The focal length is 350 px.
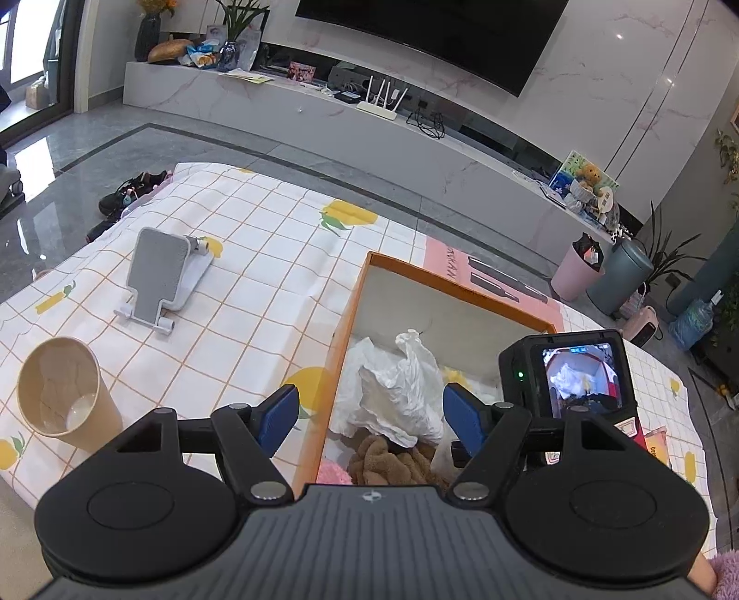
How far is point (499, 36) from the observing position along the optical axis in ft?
3.647

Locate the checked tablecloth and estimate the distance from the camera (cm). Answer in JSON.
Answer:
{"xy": [259, 258], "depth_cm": 39.5}

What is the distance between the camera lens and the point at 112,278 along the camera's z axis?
11.74 inches

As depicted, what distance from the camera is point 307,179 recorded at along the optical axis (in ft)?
4.432

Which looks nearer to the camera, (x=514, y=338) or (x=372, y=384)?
(x=372, y=384)

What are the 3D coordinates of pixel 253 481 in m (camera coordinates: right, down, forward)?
(-0.024, 0.035, 0.062)

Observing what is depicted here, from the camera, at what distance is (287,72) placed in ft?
4.875

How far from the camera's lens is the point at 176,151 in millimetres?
1219

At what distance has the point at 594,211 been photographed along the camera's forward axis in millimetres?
1554

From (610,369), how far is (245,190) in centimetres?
50.3

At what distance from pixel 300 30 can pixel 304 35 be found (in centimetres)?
4.0

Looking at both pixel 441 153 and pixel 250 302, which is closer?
pixel 250 302

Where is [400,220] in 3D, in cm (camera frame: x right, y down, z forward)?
(11.9, -35.6, 136.9)

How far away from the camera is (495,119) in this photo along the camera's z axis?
1.480 meters

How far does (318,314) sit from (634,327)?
67.21 inches

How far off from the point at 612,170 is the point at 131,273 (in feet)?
6.915

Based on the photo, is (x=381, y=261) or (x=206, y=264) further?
(x=206, y=264)

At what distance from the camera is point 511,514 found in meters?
0.051
